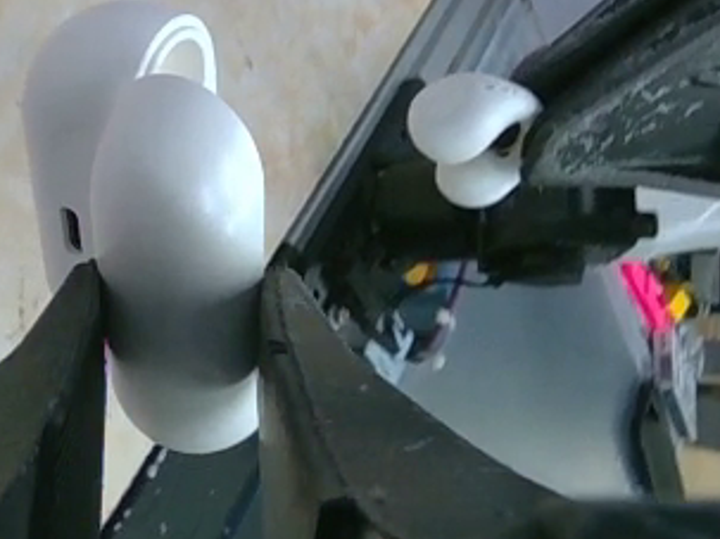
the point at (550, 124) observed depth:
18.3 cm
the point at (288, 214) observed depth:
55.1 cm
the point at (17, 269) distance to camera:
38.8 cm
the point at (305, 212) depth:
56.1 cm
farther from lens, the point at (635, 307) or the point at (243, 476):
The point at (635, 307)
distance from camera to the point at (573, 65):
18.8 cm
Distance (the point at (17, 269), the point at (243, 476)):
16.9 cm
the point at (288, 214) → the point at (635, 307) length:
55.1 cm
